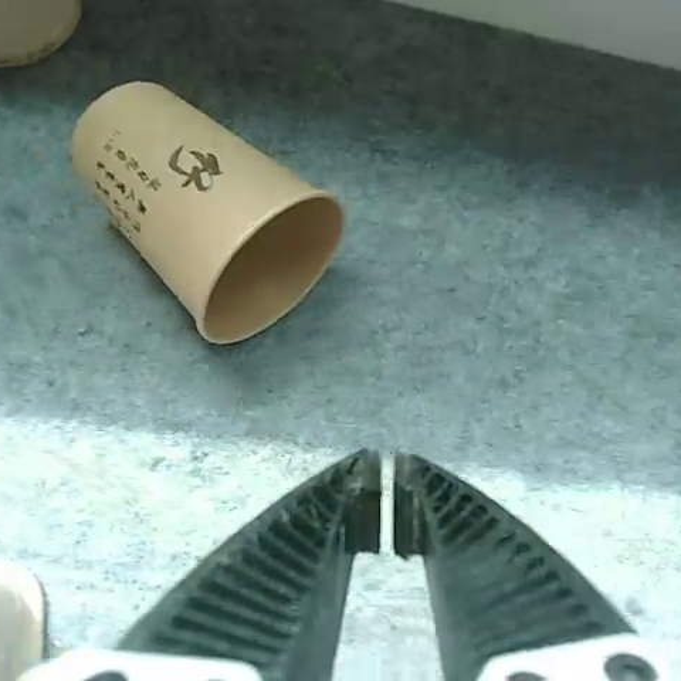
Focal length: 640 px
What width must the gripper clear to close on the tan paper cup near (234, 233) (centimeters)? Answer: Somewhere near 5.7 centimeters.
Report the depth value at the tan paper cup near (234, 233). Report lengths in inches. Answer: About 8.3 inches.
